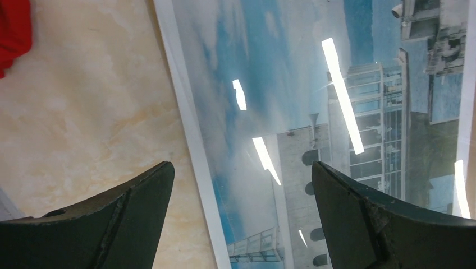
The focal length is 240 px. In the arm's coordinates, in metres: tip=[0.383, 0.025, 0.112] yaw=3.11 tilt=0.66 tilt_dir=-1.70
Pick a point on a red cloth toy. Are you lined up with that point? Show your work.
Red cloth toy: pixel (20, 11)
Spot straight below the gripper: (235, 134)
Gap right in the picture: about -0.166 m
Gap up in the picture: about 0.103 m
Picture right, in the arm's axes = (cos(yaw), sin(yaw)) = (cos(3.11), sin(3.11)) = (-1.000, 0.032)
Picture up, in the arm's axes = (-sin(yaw), cos(yaw)) = (-0.032, -1.000)
Move = gap right * picture right + gap up * picture up = -0.166 * (-1.000, 0.032) + 0.103 * (-0.032, -1.000) = (0.163, -0.108) m
Target = tip + move = (0.383, 0.025) + (0.163, -0.108) = (0.546, -0.083) m
Length of the move = sqrt(0.163^2 + (-0.108)^2) = 0.196 m
Lined up (within 0.02 m)? 0.196 >= 0.02, so no
